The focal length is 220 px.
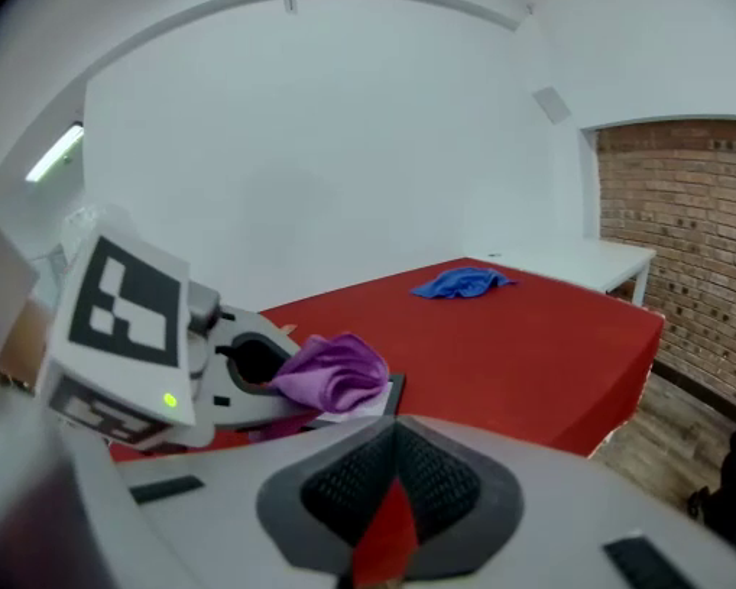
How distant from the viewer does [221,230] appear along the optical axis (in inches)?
29.64

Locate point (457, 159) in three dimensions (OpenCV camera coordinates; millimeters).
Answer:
(384, -606, 842)

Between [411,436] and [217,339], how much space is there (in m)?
0.141

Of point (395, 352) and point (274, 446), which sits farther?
point (395, 352)

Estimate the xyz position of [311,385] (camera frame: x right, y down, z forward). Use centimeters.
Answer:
(-4.1, 6.5, 14.8)

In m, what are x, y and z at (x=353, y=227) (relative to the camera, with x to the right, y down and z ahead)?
(-0.059, -0.262, 0.846)

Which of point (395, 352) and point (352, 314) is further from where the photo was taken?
point (352, 314)

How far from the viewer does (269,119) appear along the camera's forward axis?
26.66 inches

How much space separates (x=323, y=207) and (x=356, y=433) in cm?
83.8

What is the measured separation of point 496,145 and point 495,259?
1.942 feet

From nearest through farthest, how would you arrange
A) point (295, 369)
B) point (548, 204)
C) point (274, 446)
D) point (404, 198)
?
1. point (274, 446)
2. point (295, 369)
3. point (404, 198)
4. point (548, 204)

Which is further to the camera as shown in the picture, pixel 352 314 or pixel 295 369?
pixel 352 314

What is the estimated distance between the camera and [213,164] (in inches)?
26.75

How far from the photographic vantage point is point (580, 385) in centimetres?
20.4

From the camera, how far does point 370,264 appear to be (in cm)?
89.7

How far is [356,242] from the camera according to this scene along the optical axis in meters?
0.863

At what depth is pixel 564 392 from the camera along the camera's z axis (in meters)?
0.205

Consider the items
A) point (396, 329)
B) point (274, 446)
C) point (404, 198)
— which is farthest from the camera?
point (404, 198)

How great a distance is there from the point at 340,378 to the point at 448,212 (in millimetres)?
940

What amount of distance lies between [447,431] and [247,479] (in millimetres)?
75

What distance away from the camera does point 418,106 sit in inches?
29.65

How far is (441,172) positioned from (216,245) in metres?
0.958

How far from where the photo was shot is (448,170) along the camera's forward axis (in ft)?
2.783
